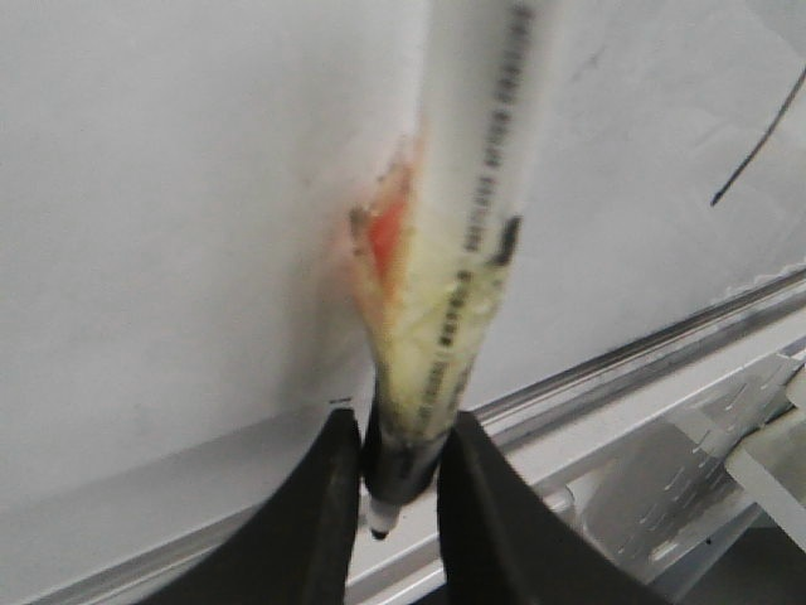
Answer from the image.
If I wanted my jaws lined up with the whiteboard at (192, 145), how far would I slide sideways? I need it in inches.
From here, 1.0 in to the left.
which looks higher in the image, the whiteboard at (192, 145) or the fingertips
The whiteboard at (192, 145) is higher in the image.
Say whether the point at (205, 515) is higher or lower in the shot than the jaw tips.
In the shot, the point at (205, 515) appears lower than the jaw tips.
